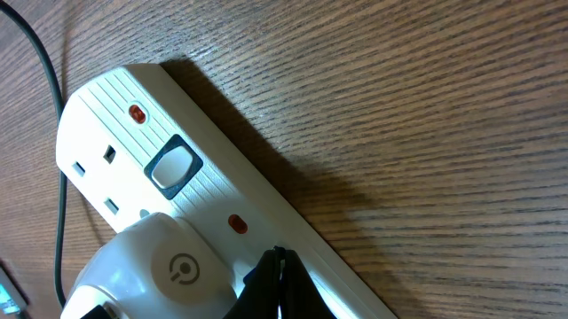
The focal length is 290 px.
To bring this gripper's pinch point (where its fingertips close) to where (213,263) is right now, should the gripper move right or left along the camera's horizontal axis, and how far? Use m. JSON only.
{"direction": "left", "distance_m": 0.025}

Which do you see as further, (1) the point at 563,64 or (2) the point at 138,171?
(2) the point at 138,171

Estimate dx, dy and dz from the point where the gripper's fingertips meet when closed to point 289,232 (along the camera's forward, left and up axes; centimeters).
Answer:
(0.8, -0.3, 0.8)

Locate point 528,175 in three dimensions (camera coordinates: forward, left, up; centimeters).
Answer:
(7.7, -6.7, -0.5)

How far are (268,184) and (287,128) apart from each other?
0.024m

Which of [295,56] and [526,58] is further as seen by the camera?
[295,56]

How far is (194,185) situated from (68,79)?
99mm

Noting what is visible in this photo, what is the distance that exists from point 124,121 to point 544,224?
0.138 metres

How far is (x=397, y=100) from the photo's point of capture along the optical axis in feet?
0.277

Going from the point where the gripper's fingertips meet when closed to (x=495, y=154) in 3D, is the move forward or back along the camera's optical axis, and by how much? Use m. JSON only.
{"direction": "back", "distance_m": 0.017}

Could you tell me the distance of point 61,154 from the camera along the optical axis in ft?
0.418

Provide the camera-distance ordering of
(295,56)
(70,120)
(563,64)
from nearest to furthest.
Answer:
(563,64) → (295,56) → (70,120)

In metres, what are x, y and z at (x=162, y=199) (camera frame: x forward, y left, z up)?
(0.111, 0.046, -0.016)

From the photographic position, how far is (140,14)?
11.2 cm

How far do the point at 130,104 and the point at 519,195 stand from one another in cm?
12.8

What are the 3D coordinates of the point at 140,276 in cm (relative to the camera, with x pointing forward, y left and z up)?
(8.9, 4.4, -3.7)

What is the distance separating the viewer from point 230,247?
107 millimetres

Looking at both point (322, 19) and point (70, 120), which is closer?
point (322, 19)

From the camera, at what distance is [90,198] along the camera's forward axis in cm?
13.0

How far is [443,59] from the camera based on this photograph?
7.6cm

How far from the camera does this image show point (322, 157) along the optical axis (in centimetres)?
10.0

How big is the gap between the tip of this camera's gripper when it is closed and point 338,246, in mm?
27

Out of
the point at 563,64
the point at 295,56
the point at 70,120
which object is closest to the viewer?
the point at 563,64

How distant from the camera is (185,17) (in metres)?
0.104

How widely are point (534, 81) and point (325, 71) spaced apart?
0.174ft

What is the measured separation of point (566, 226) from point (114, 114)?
0.483ft

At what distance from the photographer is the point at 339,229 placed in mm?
108
